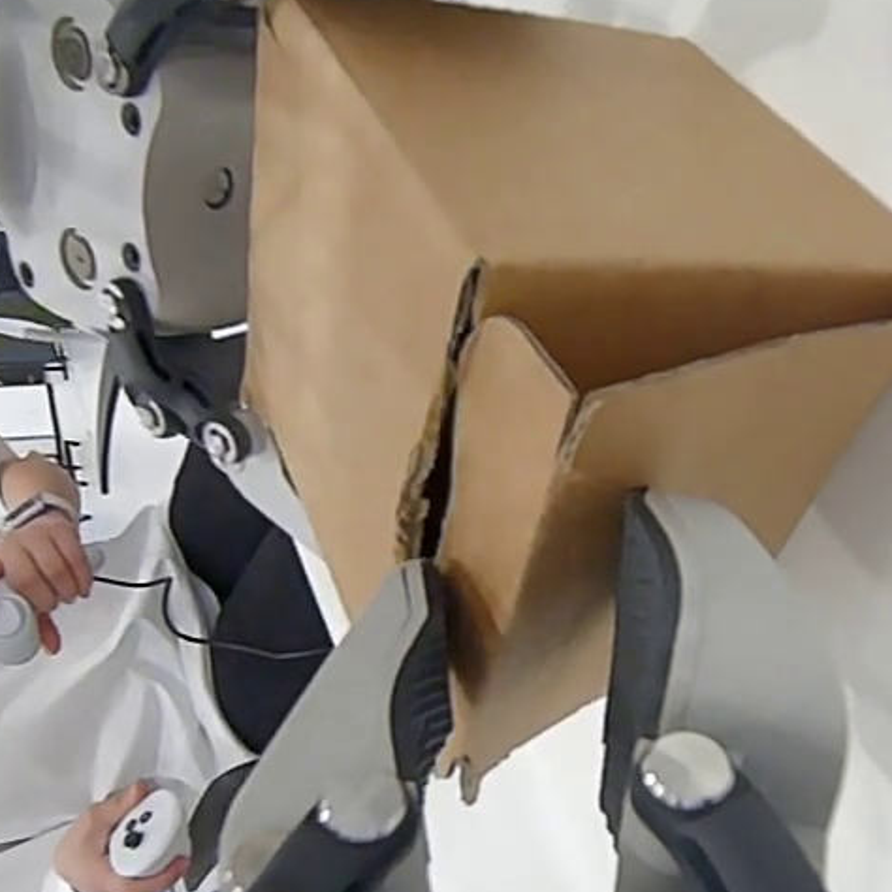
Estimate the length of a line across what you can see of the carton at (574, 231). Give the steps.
Real size ≈ 10.3 cm
Edges: (287, 466), (747, 90)
Size in pixels = √((747 - 287)² + (466 - 90)²) = 594 px
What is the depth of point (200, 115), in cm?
16.0
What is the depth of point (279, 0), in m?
0.130
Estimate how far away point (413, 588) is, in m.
0.114
